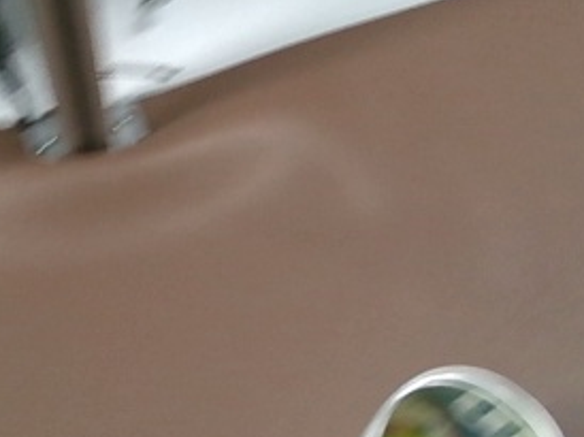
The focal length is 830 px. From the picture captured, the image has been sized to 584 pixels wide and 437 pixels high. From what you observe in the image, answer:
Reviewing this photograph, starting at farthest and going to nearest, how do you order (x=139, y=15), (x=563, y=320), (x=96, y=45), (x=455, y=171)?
(x=139, y=15) > (x=455, y=171) > (x=563, y=320) > (x=96, y=45)

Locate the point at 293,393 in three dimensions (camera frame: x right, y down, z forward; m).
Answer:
(0.000, 0.110, 0.526)

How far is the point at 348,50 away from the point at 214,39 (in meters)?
0.106

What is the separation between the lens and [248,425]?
51.4 cm

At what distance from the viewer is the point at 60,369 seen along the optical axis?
514 millimetres

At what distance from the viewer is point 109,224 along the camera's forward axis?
0.560 m

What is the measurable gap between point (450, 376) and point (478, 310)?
24.1 centimetres

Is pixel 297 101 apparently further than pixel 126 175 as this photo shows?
Yes

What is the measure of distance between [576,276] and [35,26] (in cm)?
39.4

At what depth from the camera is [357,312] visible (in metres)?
0.556

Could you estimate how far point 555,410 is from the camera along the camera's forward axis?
0.543 metres

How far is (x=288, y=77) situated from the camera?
2.080ft

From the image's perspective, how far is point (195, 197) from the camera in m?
0.577

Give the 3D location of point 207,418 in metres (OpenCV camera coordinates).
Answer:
(-0.053, 0.124, 0.512)

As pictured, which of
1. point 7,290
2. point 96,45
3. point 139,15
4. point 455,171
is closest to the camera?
point 96,45

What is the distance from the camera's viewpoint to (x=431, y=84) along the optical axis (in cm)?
64.5

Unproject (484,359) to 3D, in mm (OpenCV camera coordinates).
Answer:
(124, 91, 552)

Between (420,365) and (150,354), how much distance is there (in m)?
0.175

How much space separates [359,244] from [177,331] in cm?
13.9

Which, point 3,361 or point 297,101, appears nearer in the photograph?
point 3,361

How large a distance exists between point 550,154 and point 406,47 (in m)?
0.137

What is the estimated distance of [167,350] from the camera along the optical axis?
0.528 m
